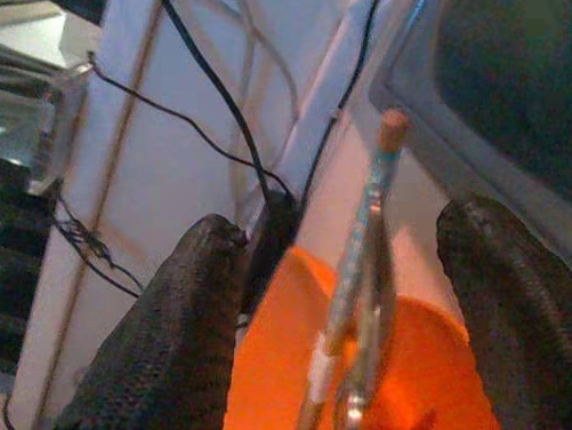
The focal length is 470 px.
camera to the point at (459,240) distance pls
In centimeters, please. Round it. Spell it out.
=> Nine centimetres
how far past the point at (536,76) is the point at (297,164), depth-wise
In centimeters, please. Round it. Spell it out.
=> Sixteen centimetres
What's the range from the camera to the point at (266,230) in centimeters? Round it. Spell it out.
=> Forty-nine centimetres
Guess how far the point at (297,56) is from the lens. In centimeters, please. Round it. Spell it out.
=> Forty-five centimetres
What's the distance between the point at (536,76) and the point at (266,230) in centimeters? Round it. Spell it out.
=> Twenty-eight centimetres
what is distance of the point at (376,32) to the camera
In centimeters, please. Round it. Spell it out.
=> Forty-four centimetres
Find the real distance, not the image one, between the point at (376,32) and the point at (58,138). In centimeters, please. Round it. Spell it out.
=> Thirty-one centimetres
